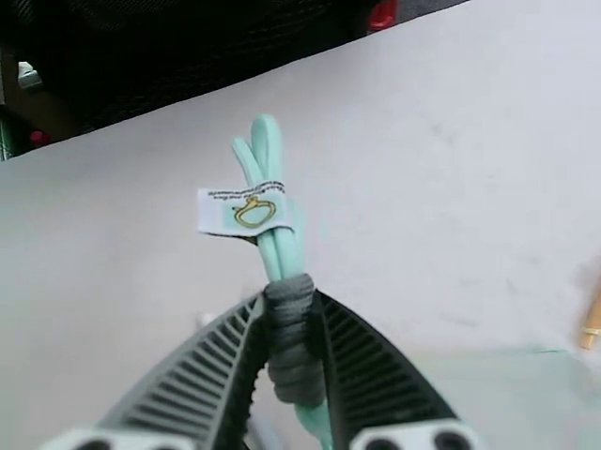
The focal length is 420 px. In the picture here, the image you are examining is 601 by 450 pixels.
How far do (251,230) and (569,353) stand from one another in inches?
10.97

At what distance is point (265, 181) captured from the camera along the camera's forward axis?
14.3 cm

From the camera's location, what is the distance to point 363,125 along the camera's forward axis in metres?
0.374

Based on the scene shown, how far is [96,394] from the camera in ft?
1.019

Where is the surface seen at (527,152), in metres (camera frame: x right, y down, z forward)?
(0.189, -0.062, 0.356)

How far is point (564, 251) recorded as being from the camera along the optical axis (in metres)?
0.326

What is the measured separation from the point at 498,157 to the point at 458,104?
0.196 ft

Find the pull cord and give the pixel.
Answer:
(273,159)

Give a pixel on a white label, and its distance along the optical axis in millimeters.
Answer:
(226, 211), 139 millimeters

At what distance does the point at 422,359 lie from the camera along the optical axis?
1.001 ft

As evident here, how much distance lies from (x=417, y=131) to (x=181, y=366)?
321 mm

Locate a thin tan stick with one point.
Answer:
(592,320)

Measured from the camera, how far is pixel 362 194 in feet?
1.155

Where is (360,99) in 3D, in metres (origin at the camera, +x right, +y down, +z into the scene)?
(0.053, -0.115, 0.383)

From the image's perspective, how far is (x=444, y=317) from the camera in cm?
31.4

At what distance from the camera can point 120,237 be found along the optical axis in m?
0.351

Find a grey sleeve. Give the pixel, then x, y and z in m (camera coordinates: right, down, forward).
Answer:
[289,328], at (-0.004, 0.032, 0.132)

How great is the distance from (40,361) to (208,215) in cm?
26.8
